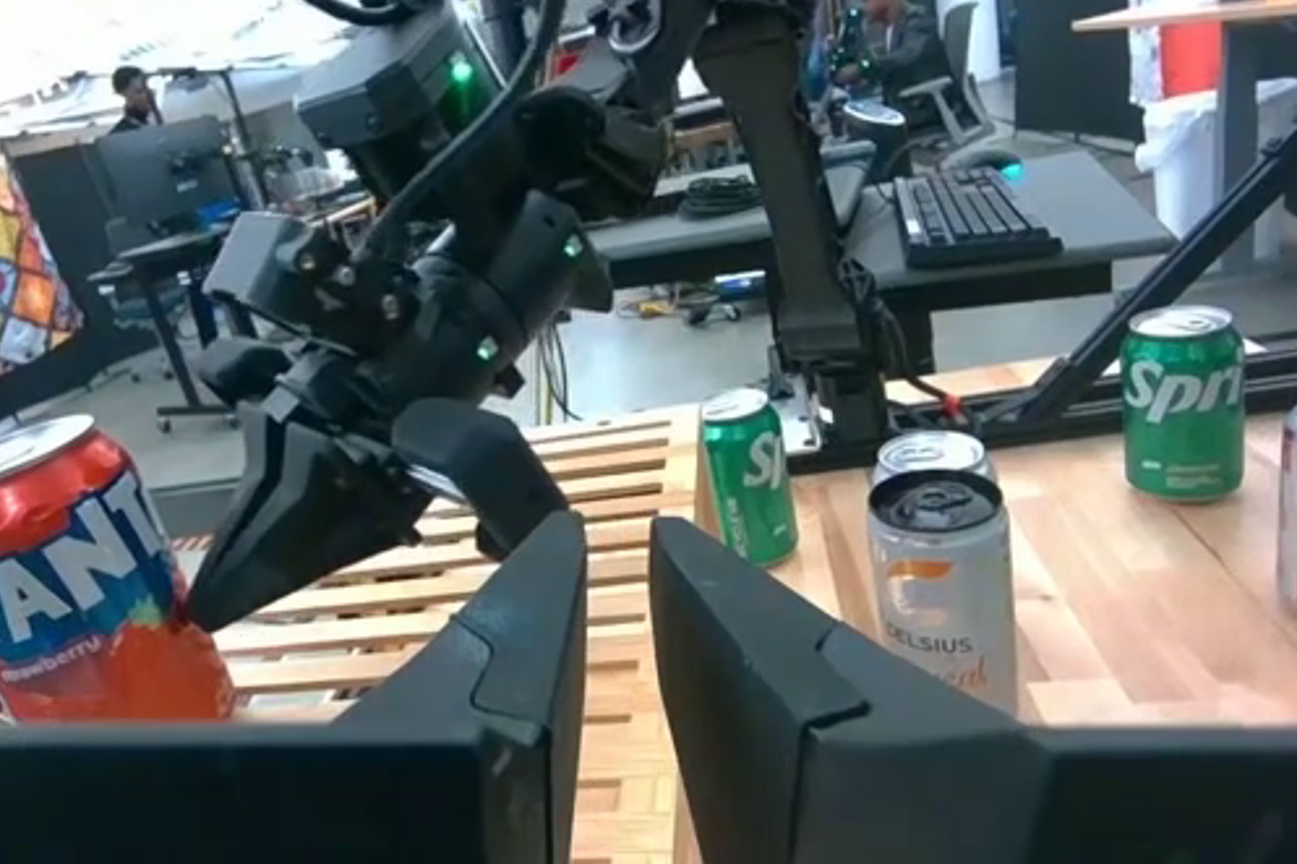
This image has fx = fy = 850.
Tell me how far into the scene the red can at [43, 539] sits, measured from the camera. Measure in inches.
10.3
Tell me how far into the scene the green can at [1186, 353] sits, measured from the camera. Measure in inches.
20.8
